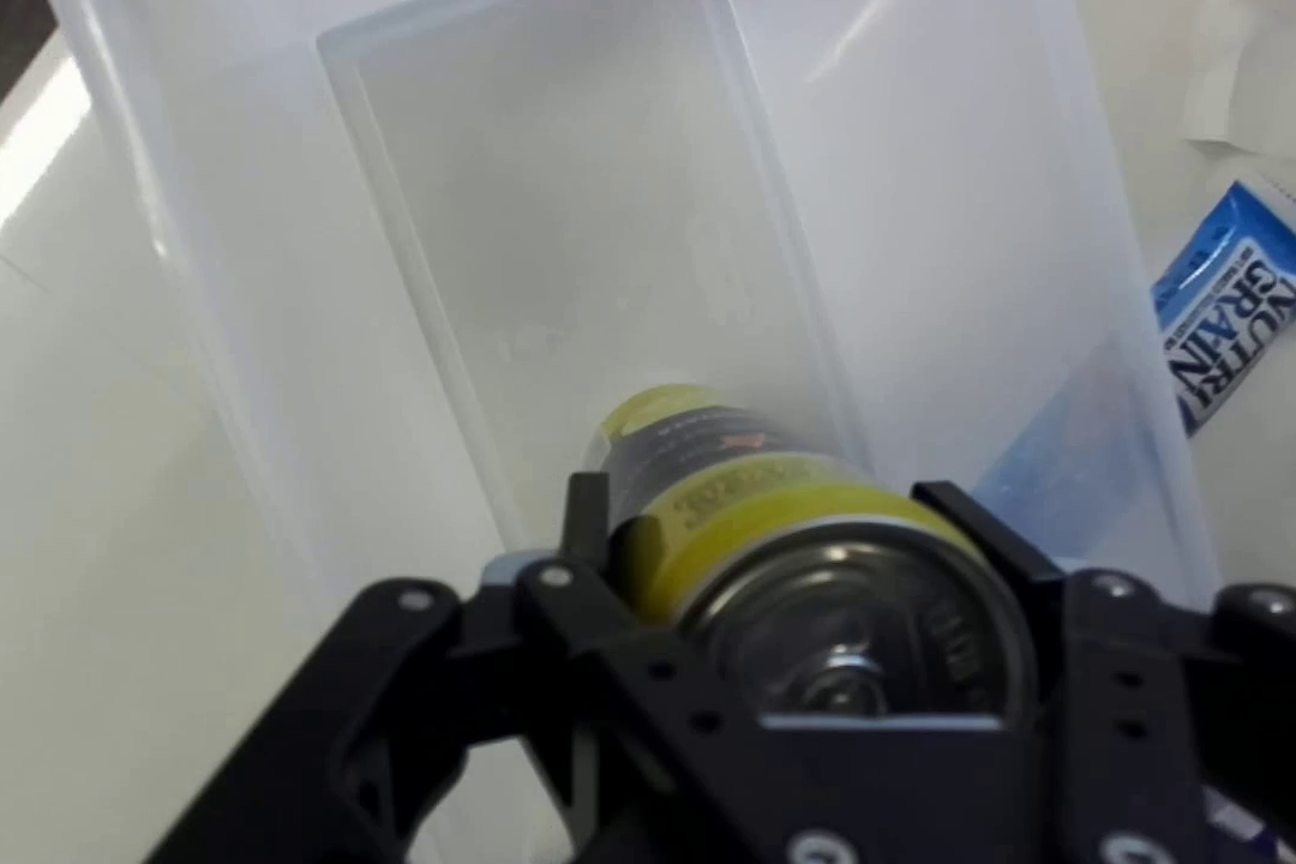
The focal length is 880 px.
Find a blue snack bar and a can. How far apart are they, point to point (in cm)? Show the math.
Blue snack bar: at (1265, 265), depth ~ 27.3 cm
Can: at (844, 604), depth ~ 12.8 cm
Offset across the image ~ 18.8 cm
Depth offset = 27.3 - 12.8 = 14.5 cm
Distance = sqrt(offset across the image**2 + depth offset**2) = sqrt(18.8**2 + 14.5**2) = 23.7 cm
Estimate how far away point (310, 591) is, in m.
0.29
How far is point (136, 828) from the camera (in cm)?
29.6
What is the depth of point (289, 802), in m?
0.08
